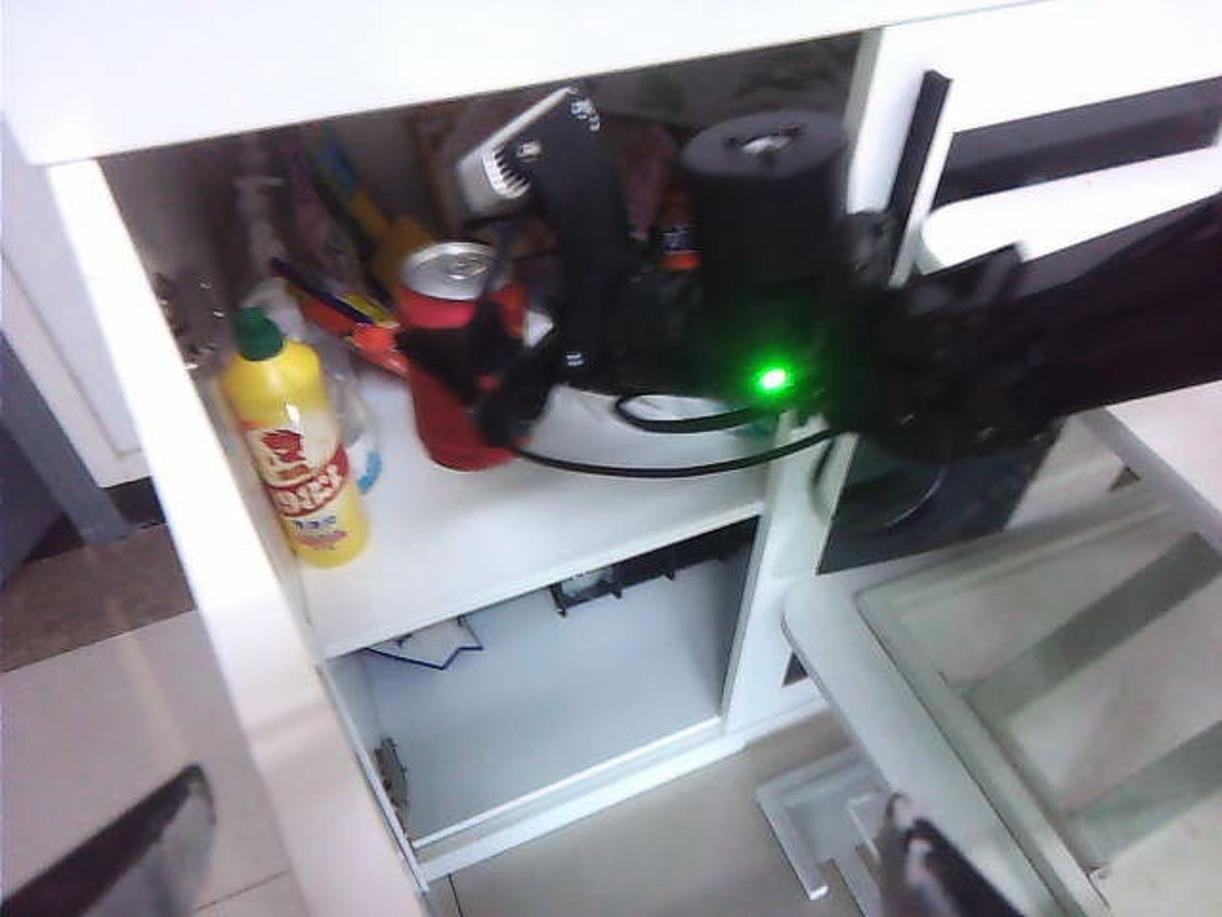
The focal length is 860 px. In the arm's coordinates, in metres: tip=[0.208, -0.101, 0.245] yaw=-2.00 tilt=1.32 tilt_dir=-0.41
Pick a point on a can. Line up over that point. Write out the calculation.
Can: pixel (443, 277)
Spot straight below the gripper: below the image
Offset right in the image ≈ -0.094 m
Offset up in the image ≈ 0.325 m
Image right, in the arm's axes = (cos(yaw), sin(yaw)) = (cos(-2.00), sin(-2.00)) = (-0.416, -0.909)
Image up, in the arm's axes = (-sin(yaw), cos(yaw)) = (0.909, -0.416)
Move = offset right * image right + offset up * image up = -0.094 * (-0.416, -0.909) + 0.325 * (0.909, -0.416) = (0.335, -0.050) m
Target = tip + move = (0.208, -0.101) + (0.335, -0.050) = (0.543, -0.151) m
Distance to move = sqrt(0.335^2 + (-0.050)^2) = 0.339 m
Lined up before moving (within 0.02 m)? 0.339 >= 0.02, so no
